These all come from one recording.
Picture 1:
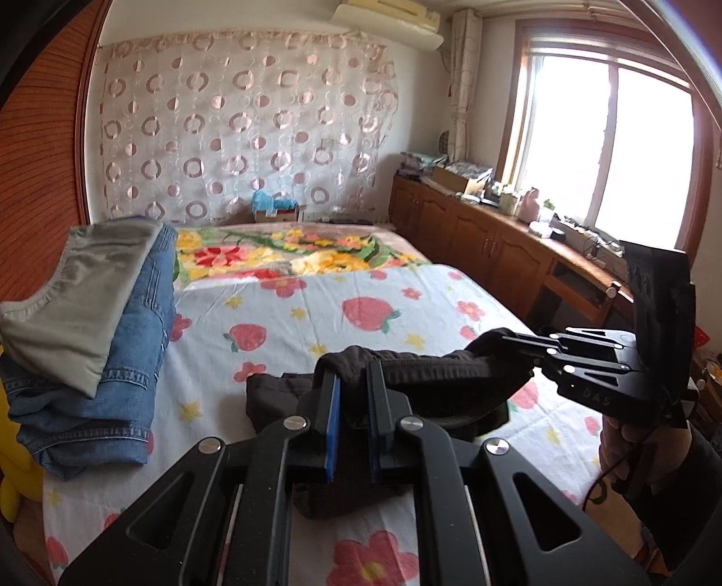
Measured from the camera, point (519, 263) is 1.31 meters away.
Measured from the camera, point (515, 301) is 1.38 meters away.
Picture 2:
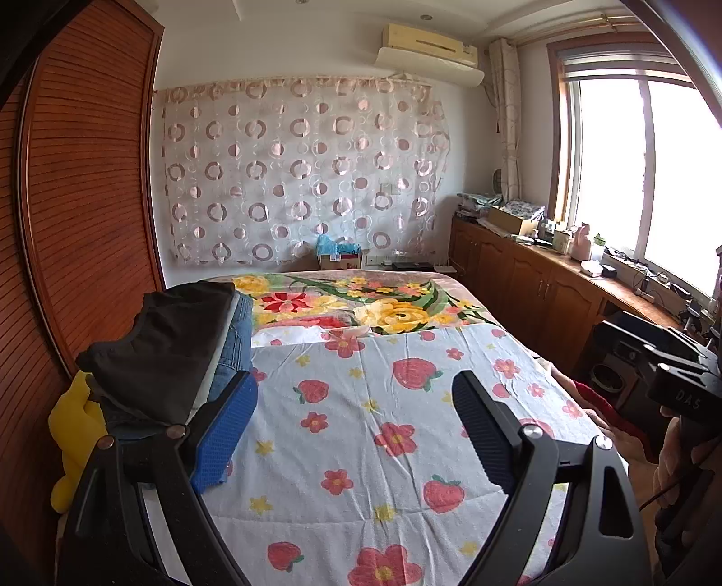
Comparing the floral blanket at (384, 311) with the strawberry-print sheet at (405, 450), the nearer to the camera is the strawberry-print sheet.
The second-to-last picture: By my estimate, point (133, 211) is 1.46 meters from the camera.
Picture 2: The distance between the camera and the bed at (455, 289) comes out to 1.46 meters.
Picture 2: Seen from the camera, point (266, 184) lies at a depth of 1.83 meters.
